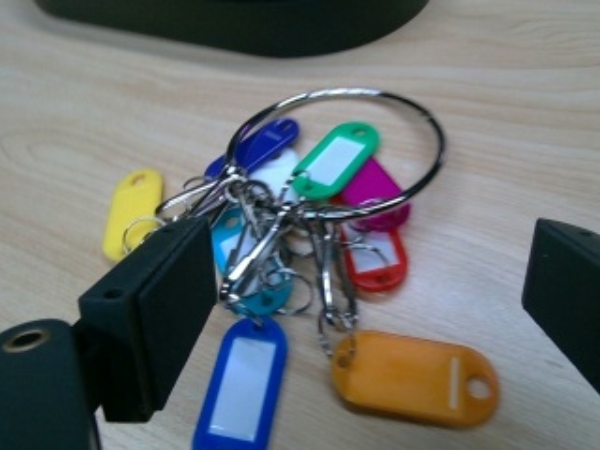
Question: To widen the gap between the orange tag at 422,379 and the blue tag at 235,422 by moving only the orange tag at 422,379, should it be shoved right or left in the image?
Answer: right

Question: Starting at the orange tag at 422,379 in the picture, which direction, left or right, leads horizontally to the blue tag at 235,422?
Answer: left

